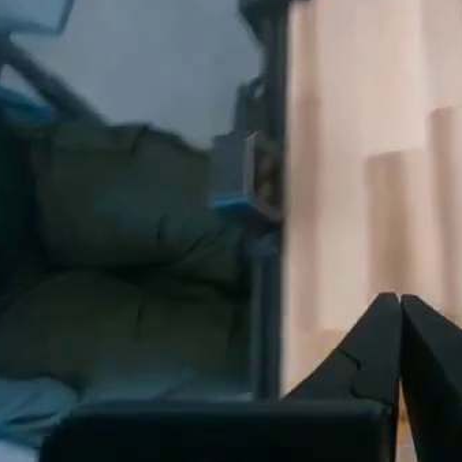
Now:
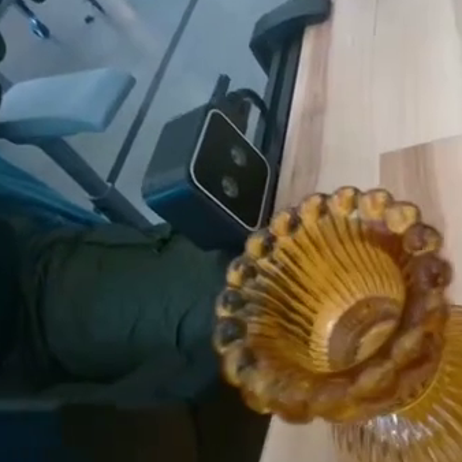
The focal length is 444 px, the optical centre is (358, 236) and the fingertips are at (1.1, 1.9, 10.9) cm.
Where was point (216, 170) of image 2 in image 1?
[258, 180]
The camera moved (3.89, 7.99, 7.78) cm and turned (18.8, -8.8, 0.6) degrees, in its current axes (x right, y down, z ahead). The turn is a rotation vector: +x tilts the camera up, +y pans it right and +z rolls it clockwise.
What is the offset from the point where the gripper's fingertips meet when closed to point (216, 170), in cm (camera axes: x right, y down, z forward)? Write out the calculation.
In image 1: (258, 180)
Lens distortion: small
Corrected for the turn = (258, 180) rotated by (-18.8, 8.8, -0.6) degrees = (328, 328)
Disparity in y = 328 - 170 = 158 px
Pixels from centre = 328 - 236 = 92 px
Depth = (focal length * move down - pixels from centre * move ahead) / disparity = (444 * 7.99 - 92 * 7.78) / 158 = (3547.56 - 715.76) / 158 = 2831.8 / 158 = 17.9 cm
Right of the camera = (x - centre x) * depth / focal length = (216 - 358) * 17.9 / 444 = -5.7 cm
Down from the camera = (y - centre y) * depth / focal length = (170 - 236) * 17.9 / 444 = -2.7 cm
Offset = (right, down, depth) - fingertips = (-5.7, -2.7, 17.9) - (1.1, 1.9, 10.9) = (-6.8, -4.6, 7.0) cm
Between the fingers? no
